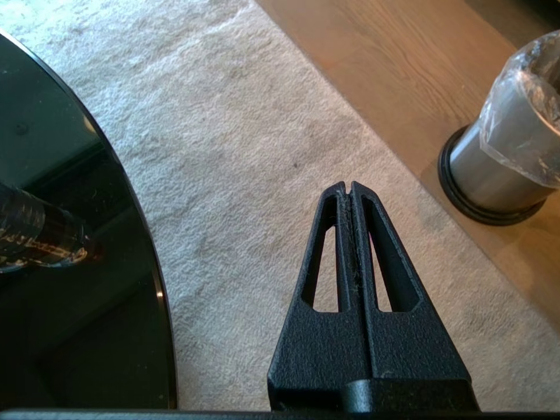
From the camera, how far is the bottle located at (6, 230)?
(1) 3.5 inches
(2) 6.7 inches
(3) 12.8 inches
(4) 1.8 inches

(3) 12.8 inches

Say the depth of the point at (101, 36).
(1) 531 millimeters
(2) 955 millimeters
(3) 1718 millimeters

(2) 955 millimeters

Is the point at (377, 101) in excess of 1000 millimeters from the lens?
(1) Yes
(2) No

(2) No

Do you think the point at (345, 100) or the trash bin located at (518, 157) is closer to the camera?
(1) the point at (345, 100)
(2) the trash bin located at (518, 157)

(2) the trash bin located at (518, 157)

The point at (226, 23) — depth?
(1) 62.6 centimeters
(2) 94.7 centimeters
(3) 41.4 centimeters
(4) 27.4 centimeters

(2) 94.7 centimeters

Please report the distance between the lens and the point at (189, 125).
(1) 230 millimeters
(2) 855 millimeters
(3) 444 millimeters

(2) 855 millimeters

